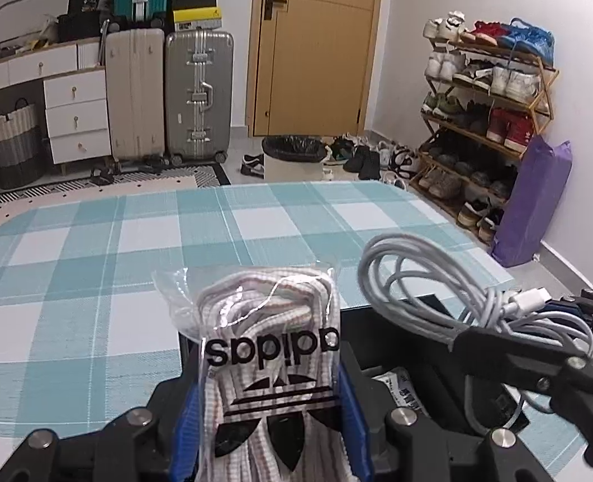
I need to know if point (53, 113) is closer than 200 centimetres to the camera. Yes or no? yes
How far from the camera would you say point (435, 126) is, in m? approx. 1.816 metres
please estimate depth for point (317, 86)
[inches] approx. 90.5 inches
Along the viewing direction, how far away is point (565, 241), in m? approx. 1.188 metres
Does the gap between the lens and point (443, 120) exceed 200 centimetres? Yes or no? no
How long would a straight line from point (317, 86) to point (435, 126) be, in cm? approx. 92.2 centimetres
